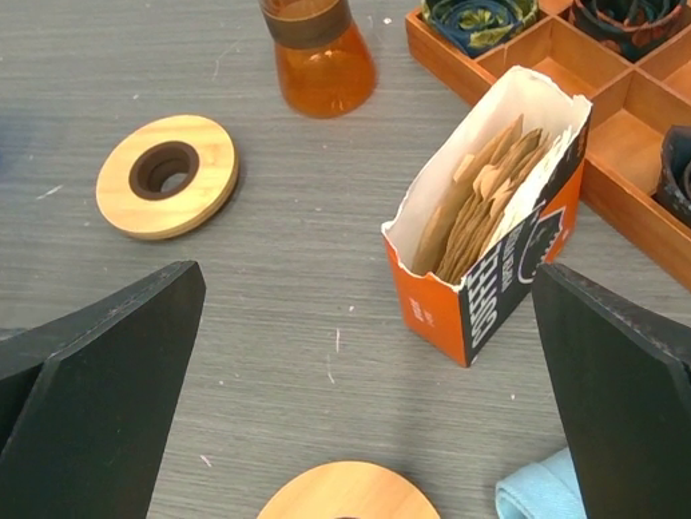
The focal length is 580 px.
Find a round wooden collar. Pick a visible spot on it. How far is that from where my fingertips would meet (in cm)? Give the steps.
Where the fingertips would meet: at (363, 276), depth: about 14.9 cm
Round wooden collar: at (183, 145), depth: about 49.1 cm
Ahead = object depth - fingertip depth = 49.1 - 14.9 = 34.2 cm
Right of the fingertips: about -16.0 cm
Down from the fingertips: about -6.9 cm
Distance = sqrt(ahead^2 + right^2 + down^2) = sqrt(34.2^2 + (-16.0)^2 + (-6.9)^2) = 38.4 cm
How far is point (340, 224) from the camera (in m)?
0.456
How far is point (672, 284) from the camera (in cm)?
38.9
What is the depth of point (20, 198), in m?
0.523
